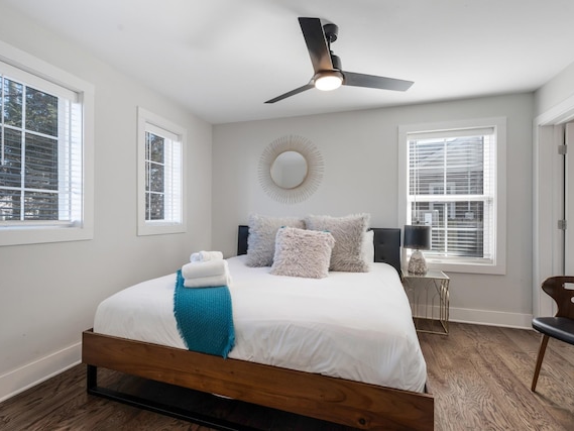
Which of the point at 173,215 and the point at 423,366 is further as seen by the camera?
the point at 173,215

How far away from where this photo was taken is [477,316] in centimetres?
301

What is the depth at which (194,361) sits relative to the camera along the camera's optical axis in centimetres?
154

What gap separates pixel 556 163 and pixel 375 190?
169cm

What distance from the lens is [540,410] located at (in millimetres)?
1653

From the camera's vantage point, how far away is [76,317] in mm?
2179

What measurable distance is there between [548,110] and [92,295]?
14.3 feet

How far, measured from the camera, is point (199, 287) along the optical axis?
176cm

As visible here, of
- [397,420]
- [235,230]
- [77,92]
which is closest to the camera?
[397,420]

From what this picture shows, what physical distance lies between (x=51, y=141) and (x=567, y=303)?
376 cm

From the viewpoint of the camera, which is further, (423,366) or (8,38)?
(8,38)

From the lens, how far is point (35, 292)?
6.27 feet

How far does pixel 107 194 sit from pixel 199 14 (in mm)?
1603

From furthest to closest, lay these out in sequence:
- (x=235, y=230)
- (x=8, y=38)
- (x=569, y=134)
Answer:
(x=235, y=230) → (x=569, y=134) → (x=8, y=38)

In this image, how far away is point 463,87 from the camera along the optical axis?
276 centimetres

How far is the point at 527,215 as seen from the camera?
2.91 meters

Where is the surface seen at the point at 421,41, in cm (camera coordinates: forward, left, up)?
(205, -98, 127)

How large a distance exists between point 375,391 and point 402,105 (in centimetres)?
297

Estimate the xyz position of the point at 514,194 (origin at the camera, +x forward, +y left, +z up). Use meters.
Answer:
(2.93, -2.38, 0.22)

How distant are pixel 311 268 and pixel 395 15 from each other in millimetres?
1828

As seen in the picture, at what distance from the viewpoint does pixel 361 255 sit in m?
2.54

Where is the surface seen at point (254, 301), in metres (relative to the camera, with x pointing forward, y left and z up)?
(1.59, 0.18, -0.49)

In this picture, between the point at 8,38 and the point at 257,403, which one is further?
the point at 8,38
